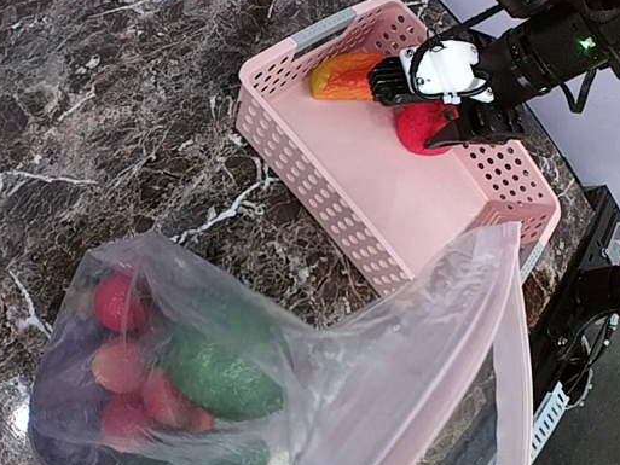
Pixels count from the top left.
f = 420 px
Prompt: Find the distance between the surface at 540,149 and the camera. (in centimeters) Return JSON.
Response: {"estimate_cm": 52.7}

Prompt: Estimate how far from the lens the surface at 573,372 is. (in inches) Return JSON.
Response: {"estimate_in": 18.1}

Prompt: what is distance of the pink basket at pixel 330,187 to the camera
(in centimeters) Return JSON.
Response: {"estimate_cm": 31.2}

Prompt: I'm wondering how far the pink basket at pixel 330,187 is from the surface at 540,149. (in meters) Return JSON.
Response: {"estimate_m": 0.393}

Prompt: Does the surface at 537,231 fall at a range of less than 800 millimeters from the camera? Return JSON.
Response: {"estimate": true}

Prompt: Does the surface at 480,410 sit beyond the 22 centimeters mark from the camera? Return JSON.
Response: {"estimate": true}

